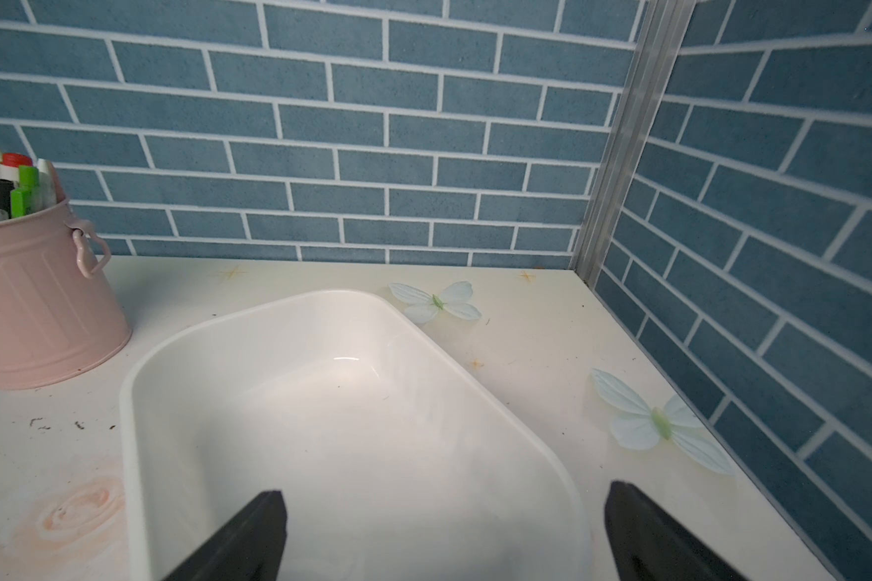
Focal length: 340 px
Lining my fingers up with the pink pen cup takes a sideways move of 28 centimeters to the left.
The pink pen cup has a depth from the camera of 24 centimeters.
